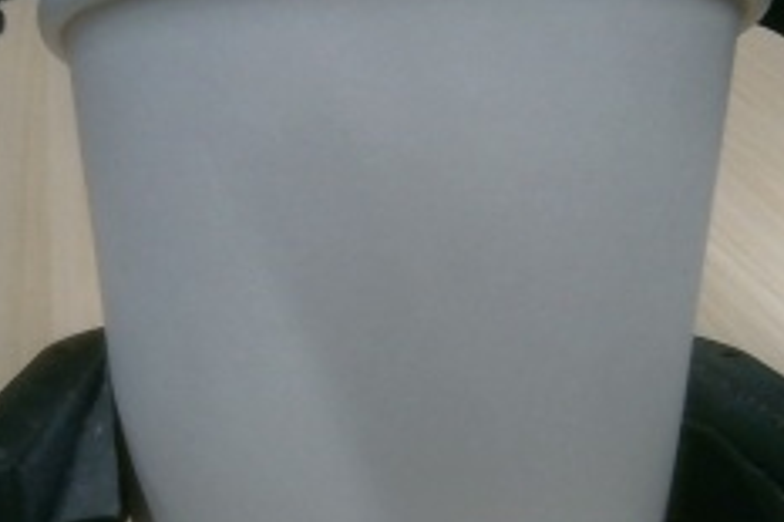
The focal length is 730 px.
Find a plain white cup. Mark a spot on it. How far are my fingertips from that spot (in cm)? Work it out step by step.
Where the fingertips would meet: at (373, 363), depth ≈ 11.2 cm
Plain white cup: at (402, 99), depth ≈ 4.3 cm
Ahead = object depth - fingertip depth = 4.3 - 11.2 = -6.9 cm
Right of the fingertips ≈ -0.4 cm
Down from the fingertips ≈ -1.9 cm
Distance = sqrt(ahead^2 + right^2 + down^2) = sqrt((-6.9)^2 + (-0.4)^2 + (-1.9)^2) = 7.2 cm
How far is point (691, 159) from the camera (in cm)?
5.2
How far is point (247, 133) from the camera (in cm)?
4.5
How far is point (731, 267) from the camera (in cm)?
27.4
